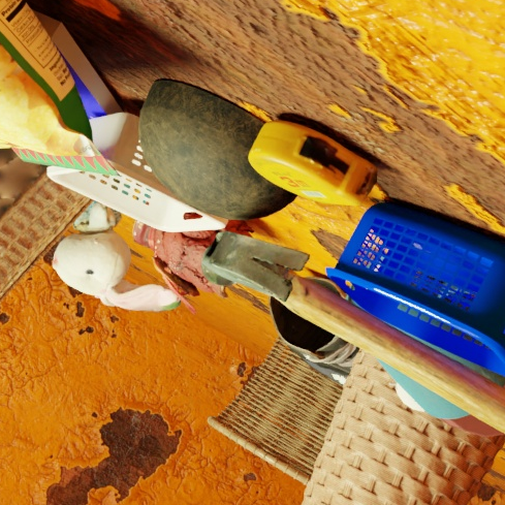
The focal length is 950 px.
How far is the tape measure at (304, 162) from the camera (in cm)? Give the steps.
Edge pixels: (254, 139), (370, 192)
Physical size ≈ 7.2 cm
Apparent size = √((370 - 254)² + (192 - 139)²) = 128 px
Distance = focal length · physical size / apparent size = 950 · 7.2 / 128 = 53.4 cm
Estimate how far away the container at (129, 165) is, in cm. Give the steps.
Edge pixels: (47, 168), (225, 225)
Physical size ≈ 14.2 cm
Apparent size = √((225 - 47)² + (225 - 168)²) = 187 px
Distance = focal length · physical size / apparent size = 950 · 14.2 / 187 = 72.1 cm
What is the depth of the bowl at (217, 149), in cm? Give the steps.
Edge pixels: (139, 127), (295, 197)
Physical size ≈ 11.2 cm
Apparent size = √((295 - 139)² + (197 - 127)²) = 171 px
Distance = focal length · physical size / apparent size = 950 · 11.2 / 171 = 62.2 cm
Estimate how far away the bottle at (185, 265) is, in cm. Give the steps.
Edge pixels: (132, 232), (251, 232)
Physical size ≈ 11.3 cm
Apparent size = 251 - 132 = 119 px
Distance = focal length · physical size / apparent size = 950 · 11.3 / 119 = 90.2 cm
